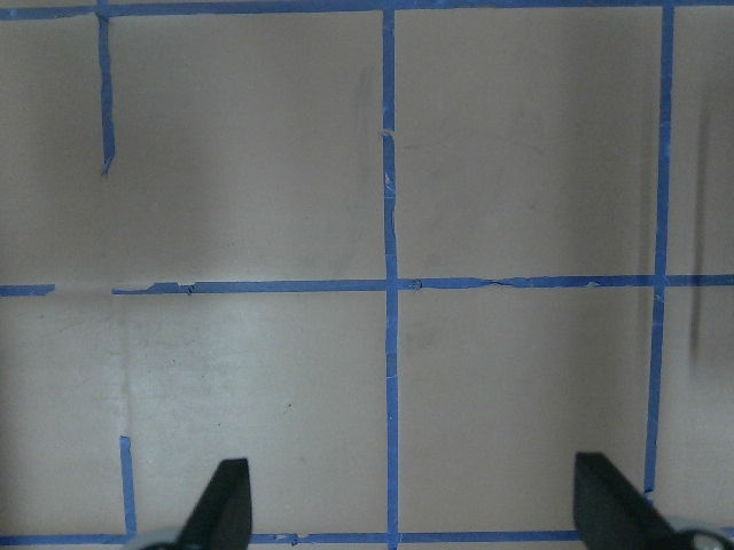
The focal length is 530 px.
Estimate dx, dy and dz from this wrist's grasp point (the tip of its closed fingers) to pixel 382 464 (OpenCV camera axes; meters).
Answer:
(0.000, 0.118, 0.333)

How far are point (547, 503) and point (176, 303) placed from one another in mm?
388

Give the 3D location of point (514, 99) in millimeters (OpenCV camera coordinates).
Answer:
(124, -151, 457)

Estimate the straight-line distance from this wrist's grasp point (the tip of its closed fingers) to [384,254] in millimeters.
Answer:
321

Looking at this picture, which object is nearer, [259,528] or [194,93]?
[194,93]

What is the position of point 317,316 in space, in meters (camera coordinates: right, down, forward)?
(-0.047, 0.037, 0.478)

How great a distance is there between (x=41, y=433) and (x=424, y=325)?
36.7cm

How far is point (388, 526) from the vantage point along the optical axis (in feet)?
1.64

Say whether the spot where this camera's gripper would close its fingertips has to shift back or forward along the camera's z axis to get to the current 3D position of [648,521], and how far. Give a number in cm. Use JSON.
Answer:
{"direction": "back", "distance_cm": 5.0}

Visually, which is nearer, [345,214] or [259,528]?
[345,214]

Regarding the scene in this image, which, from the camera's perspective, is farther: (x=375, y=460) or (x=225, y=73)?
(x=375, y=460)

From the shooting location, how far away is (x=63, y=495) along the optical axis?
0.50m

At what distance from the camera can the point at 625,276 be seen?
0.47 m

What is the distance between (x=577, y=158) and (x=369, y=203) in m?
0.18

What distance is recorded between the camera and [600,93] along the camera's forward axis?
1.498 feet

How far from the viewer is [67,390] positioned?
0.49 meters

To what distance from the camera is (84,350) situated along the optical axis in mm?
482

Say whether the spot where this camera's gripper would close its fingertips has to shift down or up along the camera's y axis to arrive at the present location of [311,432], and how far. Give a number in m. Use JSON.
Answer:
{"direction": "down", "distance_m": 0.087}

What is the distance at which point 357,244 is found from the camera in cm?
47.1

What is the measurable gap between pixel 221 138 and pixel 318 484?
325 mm

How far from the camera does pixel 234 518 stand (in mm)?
129

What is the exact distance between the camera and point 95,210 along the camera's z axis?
0.47 m

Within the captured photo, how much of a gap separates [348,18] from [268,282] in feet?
0.77

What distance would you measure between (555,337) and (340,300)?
7.74 inches

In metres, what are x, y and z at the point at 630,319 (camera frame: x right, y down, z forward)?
(0.234, 0.039, 0.478)
